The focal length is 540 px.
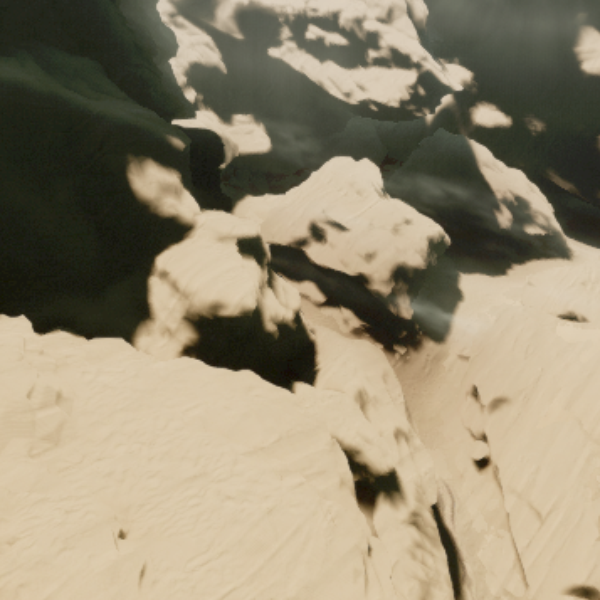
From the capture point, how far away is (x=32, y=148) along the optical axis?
28.6 m

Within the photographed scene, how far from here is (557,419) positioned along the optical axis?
1404 inches

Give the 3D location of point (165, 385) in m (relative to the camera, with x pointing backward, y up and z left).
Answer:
(-21.51, -3.29, 5.26)

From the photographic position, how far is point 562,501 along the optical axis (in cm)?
3162

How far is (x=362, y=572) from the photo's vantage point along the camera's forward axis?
61.5 ft

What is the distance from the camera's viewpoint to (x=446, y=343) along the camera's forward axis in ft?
153

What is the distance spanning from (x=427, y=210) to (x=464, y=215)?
4.80 m

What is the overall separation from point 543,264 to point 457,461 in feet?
112

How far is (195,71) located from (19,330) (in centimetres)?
5009

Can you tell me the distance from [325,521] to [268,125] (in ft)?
179

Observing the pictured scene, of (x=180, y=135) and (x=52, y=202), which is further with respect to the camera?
(x=180, y=135)

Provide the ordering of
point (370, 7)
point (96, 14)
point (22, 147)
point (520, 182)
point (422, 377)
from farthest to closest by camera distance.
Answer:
point (520, 182) → point (370, 7) → point (422, 377) → point (96, 14) → point (22, 147)

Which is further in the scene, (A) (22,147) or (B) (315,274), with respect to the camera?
(B) (315,274)

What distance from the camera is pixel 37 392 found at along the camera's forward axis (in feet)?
61.3

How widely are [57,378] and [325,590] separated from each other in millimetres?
11557

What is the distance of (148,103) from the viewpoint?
1613 inches

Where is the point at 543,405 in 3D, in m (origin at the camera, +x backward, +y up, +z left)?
(-36.75, -7.07, -16.60)

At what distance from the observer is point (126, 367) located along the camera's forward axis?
21370 mm

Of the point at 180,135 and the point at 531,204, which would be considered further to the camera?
the point at 531,204

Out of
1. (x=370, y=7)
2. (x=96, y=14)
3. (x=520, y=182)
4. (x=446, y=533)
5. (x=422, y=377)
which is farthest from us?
(x=520, y=182)

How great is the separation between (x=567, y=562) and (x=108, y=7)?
150ft

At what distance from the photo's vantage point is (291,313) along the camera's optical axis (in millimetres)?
32504

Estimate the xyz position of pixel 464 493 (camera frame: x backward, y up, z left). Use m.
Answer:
(-35.75, -12.47, -10.78)
